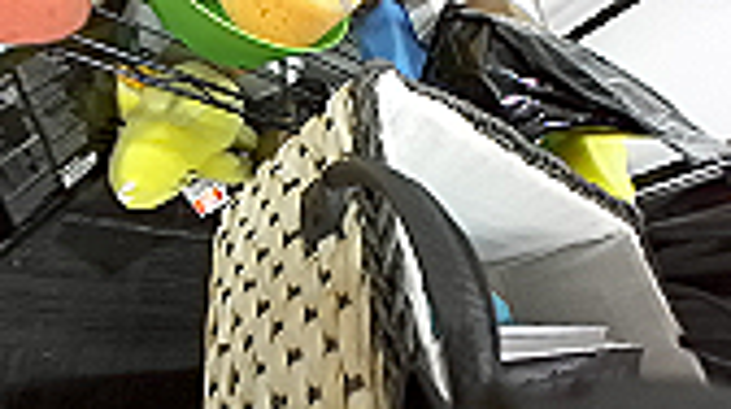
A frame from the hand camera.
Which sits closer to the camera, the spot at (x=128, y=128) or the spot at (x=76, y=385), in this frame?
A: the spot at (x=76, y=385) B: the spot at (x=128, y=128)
B
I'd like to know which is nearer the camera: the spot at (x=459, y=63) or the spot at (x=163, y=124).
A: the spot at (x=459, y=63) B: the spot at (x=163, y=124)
A
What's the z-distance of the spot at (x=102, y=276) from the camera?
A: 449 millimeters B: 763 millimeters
B
